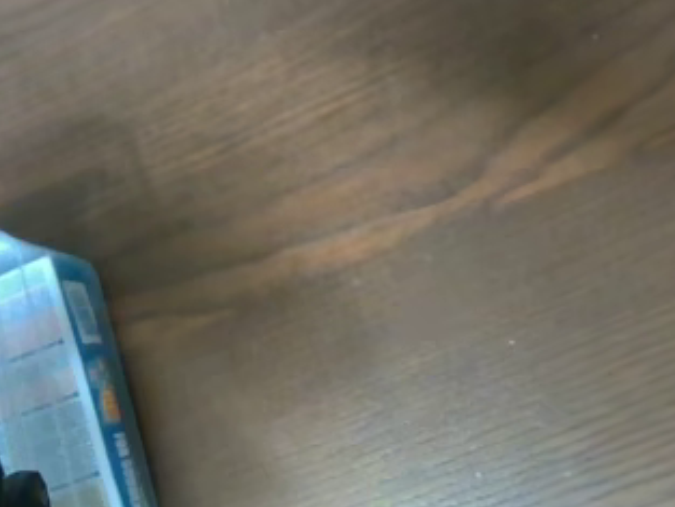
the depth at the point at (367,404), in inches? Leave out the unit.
13.1
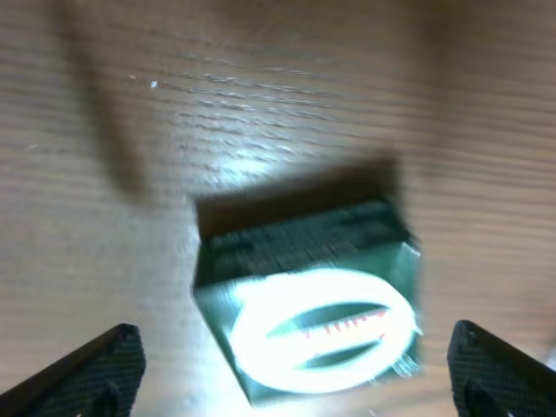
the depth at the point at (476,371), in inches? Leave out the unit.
2.7
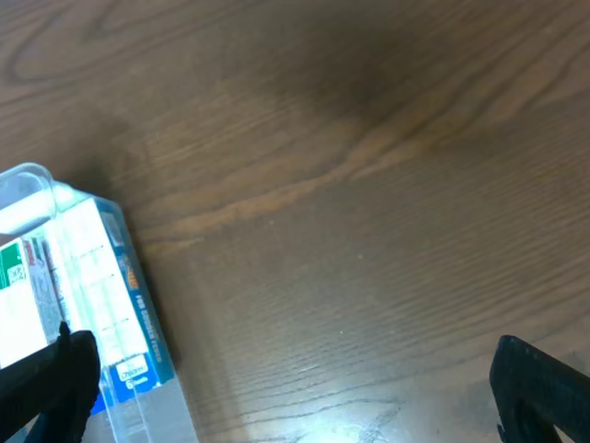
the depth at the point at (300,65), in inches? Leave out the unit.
14.0
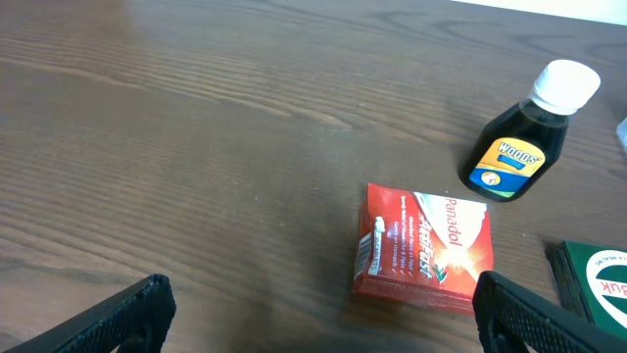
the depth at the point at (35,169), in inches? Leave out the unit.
10.3
